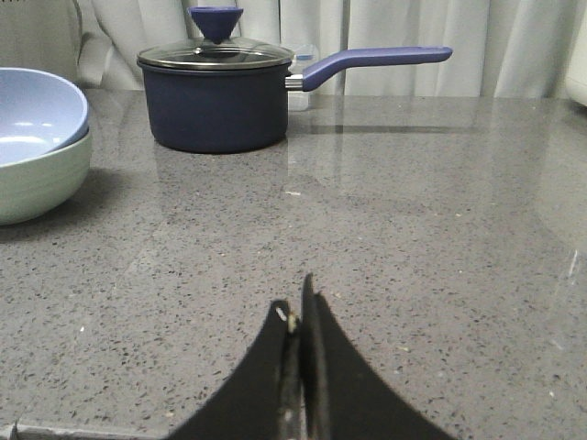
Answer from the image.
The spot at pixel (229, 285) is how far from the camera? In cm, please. The depth is 26.9 centimeters.
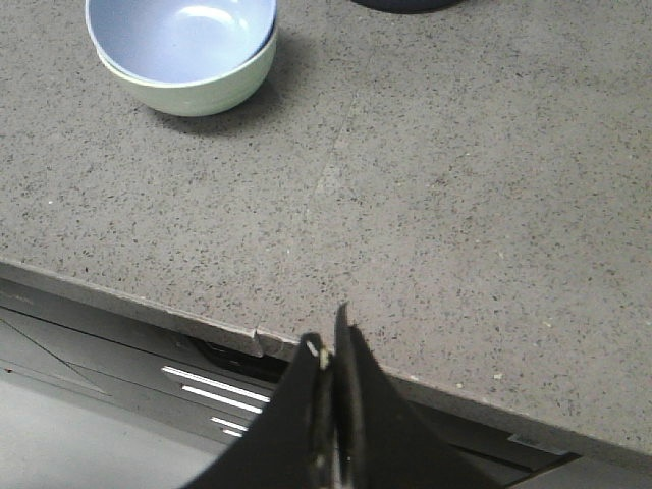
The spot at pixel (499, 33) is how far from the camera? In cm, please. The depth is 44.6 centimeters.
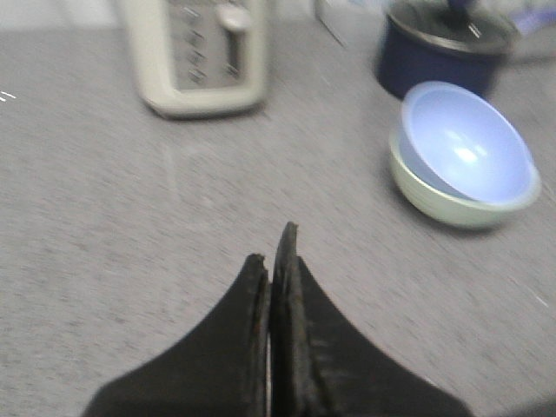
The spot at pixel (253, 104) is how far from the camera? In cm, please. The depth is 51.6 centimeters.
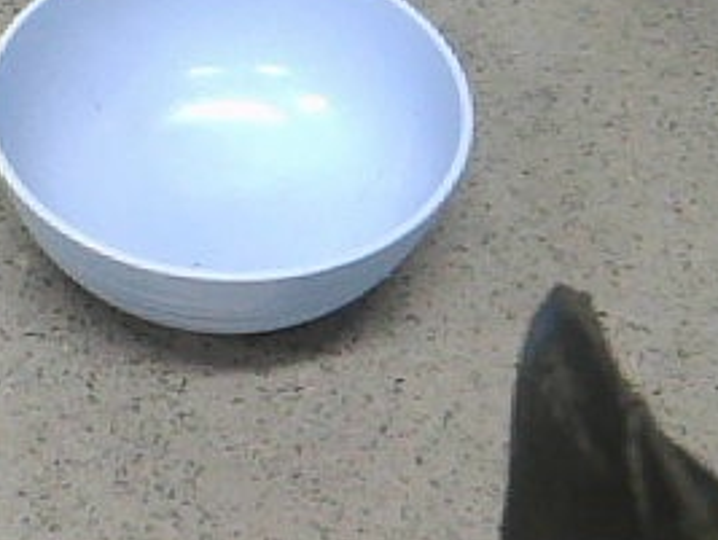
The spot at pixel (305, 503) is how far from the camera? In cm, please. The depth is 34.1 centimeters.
